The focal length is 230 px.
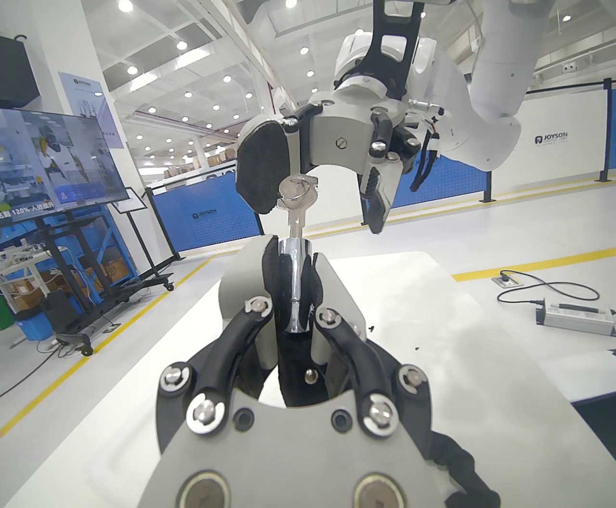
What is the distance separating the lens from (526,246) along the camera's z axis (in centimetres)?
155.8

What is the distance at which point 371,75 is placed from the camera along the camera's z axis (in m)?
0.184

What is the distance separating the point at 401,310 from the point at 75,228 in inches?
105.49

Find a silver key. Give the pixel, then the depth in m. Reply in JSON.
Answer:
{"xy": [298, 192], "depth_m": 0.142}

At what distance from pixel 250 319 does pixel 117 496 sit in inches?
11.17

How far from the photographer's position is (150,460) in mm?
232

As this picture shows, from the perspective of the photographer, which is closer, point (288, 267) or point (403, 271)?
point (288, 267)

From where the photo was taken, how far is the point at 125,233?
2934 millimetres

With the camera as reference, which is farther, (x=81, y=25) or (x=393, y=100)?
(x=81, y=25)

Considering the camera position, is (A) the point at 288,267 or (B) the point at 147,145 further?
(B) the point at 147,145

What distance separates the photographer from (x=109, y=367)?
1443 millimetres

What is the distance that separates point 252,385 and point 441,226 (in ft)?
8.864

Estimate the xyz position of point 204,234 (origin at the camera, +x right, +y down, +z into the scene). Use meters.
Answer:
(-1.387, -0.361, 3.527)

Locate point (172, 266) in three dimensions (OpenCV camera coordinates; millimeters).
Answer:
(-1851, 132, 3462)

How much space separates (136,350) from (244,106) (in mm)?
5581

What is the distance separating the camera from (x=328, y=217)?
319.0 cm

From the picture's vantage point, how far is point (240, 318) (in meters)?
0.088

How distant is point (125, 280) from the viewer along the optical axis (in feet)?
9.288
